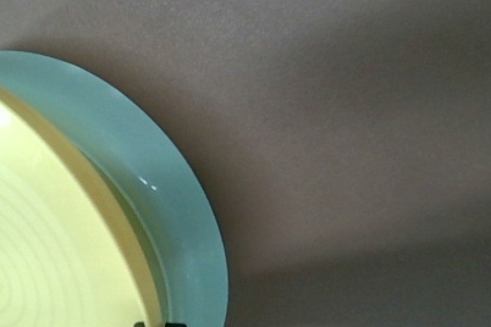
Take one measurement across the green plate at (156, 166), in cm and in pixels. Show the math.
Real span ≈ 13.0 cm
Edge pixels: (23, 52), (226, 311)
Span in pixels = √((226 - 23)² + (311 - 52)²) = 329 px
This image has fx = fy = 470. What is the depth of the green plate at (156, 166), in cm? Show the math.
Distance = focal length × real span / span in pixels = 470 × 13.0 / 329 = 18.6 cm
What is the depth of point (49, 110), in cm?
18.4
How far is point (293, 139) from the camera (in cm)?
15.9
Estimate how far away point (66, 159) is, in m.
0.137
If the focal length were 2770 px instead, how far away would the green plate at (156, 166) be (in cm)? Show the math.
Distance = focal length × real span / span in pixels = 2770 × 13.0 / 329 = 109.5 cm
